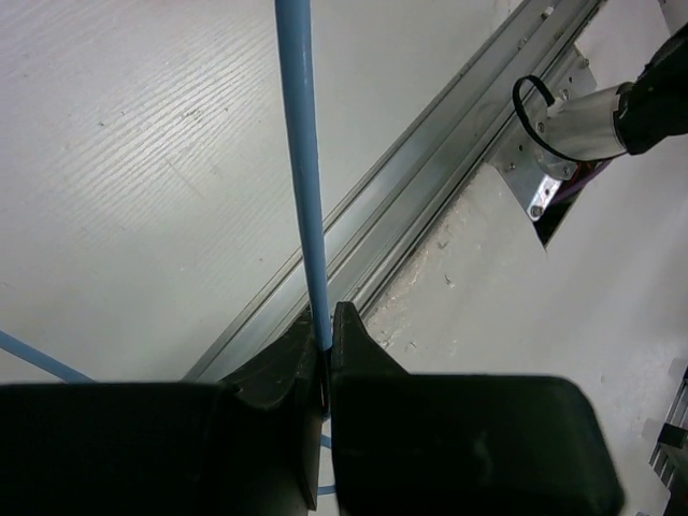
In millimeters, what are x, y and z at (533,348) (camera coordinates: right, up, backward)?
(201, -92, -449)

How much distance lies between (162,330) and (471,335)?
10.72 inches

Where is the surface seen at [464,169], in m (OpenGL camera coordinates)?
(0.113, 0.090, -0.400)

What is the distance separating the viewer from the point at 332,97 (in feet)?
1.060

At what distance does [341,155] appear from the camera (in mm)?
329

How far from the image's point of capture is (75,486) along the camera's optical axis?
0.029 metres

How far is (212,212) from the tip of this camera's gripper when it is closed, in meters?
0.164

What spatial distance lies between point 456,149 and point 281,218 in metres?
0.189

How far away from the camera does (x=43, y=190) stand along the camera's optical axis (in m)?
0.234

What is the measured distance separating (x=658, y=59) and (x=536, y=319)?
10.14 inches

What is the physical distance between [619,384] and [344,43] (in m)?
0.534

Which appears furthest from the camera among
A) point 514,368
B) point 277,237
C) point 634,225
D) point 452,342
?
point 634,225

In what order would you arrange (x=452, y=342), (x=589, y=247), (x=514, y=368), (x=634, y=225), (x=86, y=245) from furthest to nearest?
(x=634, y=225) → (x=589, y=247) → (x=514, y=368) → (x=452, y=342) → (x=86, y=245)

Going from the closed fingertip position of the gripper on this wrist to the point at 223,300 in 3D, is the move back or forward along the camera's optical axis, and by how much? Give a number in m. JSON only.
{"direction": "forward", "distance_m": 0.137}

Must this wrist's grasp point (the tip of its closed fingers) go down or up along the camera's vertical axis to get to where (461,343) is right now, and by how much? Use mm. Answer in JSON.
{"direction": "down", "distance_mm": 59}

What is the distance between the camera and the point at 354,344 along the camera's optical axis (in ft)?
0.330

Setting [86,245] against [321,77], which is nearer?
[86,245]

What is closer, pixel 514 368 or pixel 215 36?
pixel 215 36

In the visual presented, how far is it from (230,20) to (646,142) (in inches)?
13.93

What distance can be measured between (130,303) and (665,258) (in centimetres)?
68.1

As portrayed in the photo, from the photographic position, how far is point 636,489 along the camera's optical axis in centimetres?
57.7

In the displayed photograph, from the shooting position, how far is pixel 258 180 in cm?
29.6

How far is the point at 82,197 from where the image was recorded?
0.243 metres

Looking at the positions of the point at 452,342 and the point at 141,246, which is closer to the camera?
the point at 141,246

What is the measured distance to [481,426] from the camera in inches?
1.26

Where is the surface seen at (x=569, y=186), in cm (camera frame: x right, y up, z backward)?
(24.5, 8.5, -45.9)

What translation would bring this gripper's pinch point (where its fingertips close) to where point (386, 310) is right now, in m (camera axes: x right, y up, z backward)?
(0.039, -0.022, -0.199)
